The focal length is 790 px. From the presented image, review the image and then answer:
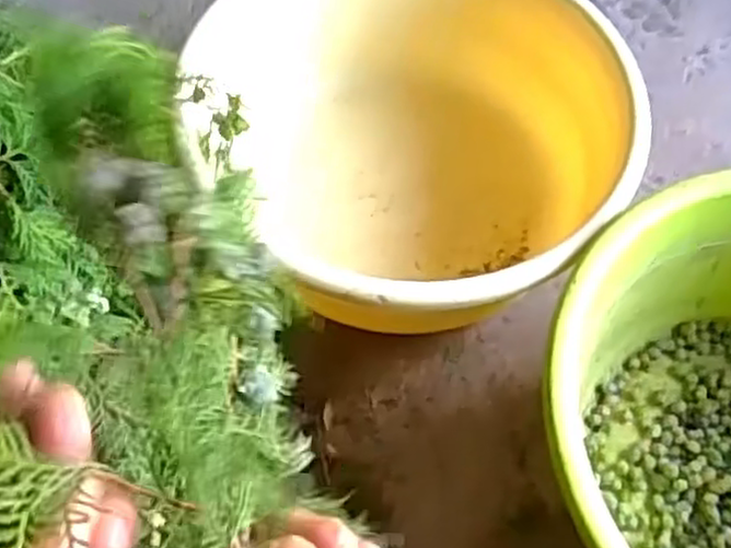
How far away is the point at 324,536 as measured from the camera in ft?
0.98

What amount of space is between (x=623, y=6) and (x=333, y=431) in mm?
711

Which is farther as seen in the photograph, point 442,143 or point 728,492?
point 442,143

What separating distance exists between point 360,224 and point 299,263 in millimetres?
241

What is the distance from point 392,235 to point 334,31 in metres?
0.23

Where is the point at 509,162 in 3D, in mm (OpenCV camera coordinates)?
(160, -124, 875)

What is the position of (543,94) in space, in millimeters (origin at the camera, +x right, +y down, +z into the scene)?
(191, -193, 844)

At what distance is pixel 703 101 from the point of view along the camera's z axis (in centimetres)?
98.5

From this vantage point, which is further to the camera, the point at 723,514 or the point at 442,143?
the point at 442,143

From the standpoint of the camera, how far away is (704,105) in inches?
38.68

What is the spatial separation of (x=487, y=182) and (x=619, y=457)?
32.8cm

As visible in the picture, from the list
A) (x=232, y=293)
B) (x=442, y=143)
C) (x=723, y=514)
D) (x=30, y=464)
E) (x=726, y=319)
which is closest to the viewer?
(x=30, y=464)

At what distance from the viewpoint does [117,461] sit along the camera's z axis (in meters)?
0.27

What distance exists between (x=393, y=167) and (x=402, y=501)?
369mm

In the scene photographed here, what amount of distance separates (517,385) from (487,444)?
66 mm

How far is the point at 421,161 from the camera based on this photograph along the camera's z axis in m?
0.90

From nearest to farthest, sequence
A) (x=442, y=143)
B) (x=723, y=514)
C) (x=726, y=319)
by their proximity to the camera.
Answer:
(x=723, y=514)
(x=726, y=319)
(x=442, y=143)

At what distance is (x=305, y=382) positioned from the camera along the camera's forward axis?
0.80 m

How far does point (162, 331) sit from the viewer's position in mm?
297

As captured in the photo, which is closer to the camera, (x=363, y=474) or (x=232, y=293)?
(x=232, y=293)

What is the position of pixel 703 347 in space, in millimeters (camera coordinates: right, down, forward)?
(346, 75, 800)

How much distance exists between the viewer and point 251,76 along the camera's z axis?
0.83 m

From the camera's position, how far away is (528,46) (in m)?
0.84
